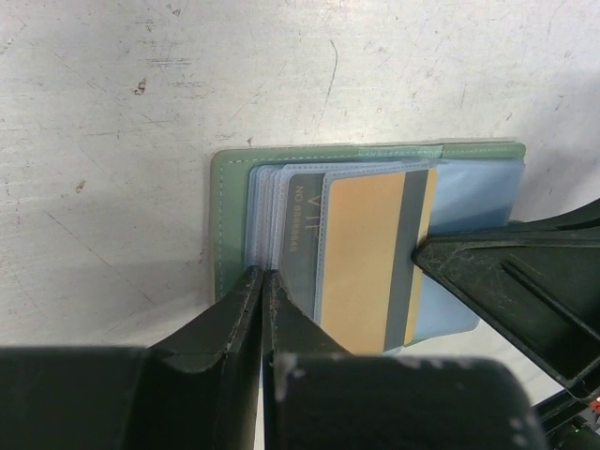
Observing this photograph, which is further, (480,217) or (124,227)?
(480,217)

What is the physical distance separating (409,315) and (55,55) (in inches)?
6.82

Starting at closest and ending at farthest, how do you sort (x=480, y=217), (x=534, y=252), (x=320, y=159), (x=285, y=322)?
(x=285, y=322)
(x=320, y=159)
(x=534, y=252)
(x=480, y=217)

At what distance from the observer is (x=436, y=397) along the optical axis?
31 millimetres

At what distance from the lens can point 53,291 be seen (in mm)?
123

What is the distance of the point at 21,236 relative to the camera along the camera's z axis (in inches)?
4.42

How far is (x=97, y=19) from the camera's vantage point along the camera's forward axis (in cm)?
10.2

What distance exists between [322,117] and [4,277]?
0.376ft

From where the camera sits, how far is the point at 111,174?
0.12m

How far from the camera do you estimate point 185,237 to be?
13.9cm

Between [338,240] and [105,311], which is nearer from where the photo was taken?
[105,311]

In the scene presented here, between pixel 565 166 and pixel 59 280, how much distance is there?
26.1cm

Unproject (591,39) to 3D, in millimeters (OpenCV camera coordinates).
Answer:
(141, -90, 205)

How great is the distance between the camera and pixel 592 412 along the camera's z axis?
0.42m

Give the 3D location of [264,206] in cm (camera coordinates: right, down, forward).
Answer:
(-1.3, -0.6, 14.3)

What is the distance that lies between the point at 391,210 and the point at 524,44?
0.10m

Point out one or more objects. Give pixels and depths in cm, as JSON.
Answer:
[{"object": "tan-gold card", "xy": [364, 262], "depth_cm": 17.1}, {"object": "grey-blue card", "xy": [301, 234], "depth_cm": 15.2}]

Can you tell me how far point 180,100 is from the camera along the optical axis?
0.12m
